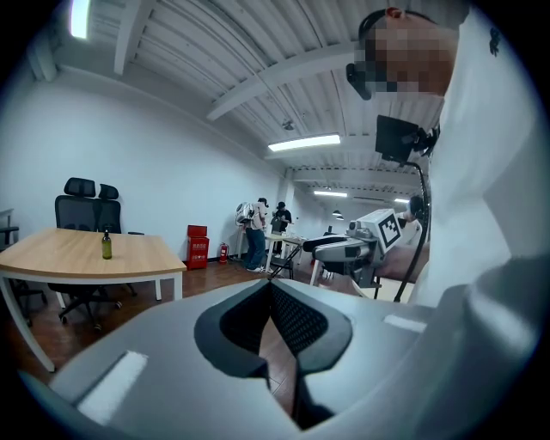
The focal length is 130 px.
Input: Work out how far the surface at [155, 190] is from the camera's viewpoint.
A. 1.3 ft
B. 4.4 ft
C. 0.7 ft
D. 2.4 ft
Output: B.
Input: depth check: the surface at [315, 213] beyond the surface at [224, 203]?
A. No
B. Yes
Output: B.
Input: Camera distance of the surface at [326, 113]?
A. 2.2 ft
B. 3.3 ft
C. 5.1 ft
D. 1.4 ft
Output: C.
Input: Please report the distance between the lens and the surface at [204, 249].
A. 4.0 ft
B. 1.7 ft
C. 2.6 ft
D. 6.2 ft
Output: D.
